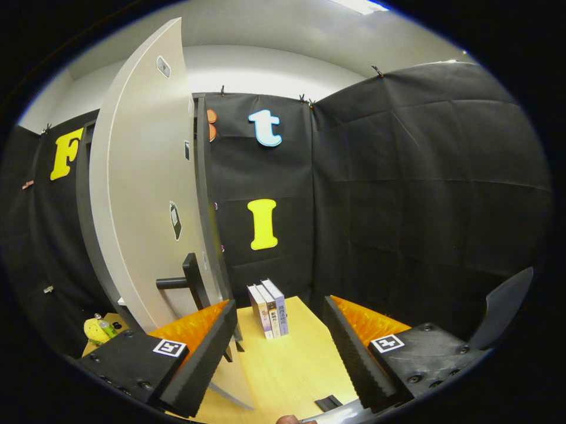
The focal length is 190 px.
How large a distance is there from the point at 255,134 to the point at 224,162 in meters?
0.258

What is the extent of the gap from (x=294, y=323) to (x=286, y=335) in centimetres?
7.3

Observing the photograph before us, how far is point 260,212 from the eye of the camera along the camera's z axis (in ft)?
3.472

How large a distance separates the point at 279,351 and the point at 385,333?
0.579 meters

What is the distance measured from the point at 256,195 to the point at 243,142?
348 millimetres

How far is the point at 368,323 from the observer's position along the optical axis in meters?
0.088

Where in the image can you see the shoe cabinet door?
[143, 194]

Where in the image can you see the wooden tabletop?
[288,371]

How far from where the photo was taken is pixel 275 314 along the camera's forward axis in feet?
1.708

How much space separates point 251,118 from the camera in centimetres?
97.9

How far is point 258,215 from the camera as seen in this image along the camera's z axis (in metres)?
1.055

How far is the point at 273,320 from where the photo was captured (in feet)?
1.709

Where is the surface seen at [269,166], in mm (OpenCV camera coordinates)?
(-73, -292, 1061)

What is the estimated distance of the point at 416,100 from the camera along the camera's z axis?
576 millimetres

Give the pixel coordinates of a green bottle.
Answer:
[110,330]

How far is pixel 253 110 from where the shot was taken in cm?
98.5

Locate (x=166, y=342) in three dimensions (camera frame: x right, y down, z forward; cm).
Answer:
(-5.6, 7.2, 5.9)
